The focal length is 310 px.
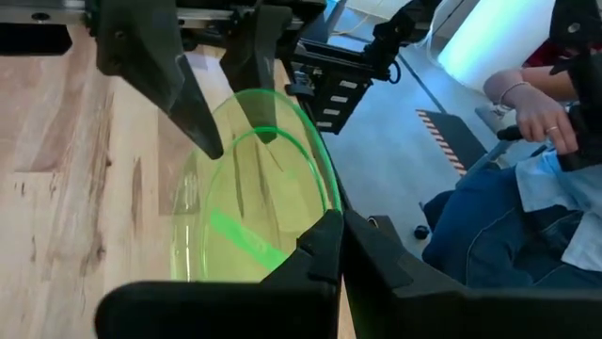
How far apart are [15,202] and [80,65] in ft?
0.757

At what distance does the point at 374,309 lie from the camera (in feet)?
0.220

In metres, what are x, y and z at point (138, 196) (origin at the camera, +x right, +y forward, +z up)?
(-0.178, 0.327, -0.025)

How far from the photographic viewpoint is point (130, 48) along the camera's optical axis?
15.2 centimetres

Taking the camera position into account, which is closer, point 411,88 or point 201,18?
point 201,18

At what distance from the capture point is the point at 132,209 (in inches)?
12.39

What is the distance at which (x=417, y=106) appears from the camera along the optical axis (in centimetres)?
214.5

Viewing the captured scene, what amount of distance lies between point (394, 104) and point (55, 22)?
6.808 ft

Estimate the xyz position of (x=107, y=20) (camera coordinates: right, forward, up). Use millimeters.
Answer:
(-85, 131, 67)

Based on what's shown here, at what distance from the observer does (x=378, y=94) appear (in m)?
2.050

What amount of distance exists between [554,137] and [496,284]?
26.5cm

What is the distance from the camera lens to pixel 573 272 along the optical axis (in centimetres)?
61.6

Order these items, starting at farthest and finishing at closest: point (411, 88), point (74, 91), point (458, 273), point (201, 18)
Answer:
point (411, 88), point (458, 273), point (74, 91), point (201, 18)

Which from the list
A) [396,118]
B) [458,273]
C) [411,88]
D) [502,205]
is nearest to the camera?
[458,273]

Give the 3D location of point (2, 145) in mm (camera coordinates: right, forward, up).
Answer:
(-308, 308, 28)

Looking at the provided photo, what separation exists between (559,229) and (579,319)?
78.4 cm

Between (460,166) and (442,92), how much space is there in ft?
3.014

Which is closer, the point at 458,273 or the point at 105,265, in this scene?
the point at 105,265

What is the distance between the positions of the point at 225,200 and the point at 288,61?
519 millimetres

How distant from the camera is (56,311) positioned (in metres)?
0.239

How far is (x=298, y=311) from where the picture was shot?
35mm

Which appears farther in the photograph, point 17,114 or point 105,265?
point 17,114

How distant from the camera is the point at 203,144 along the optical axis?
160 mm
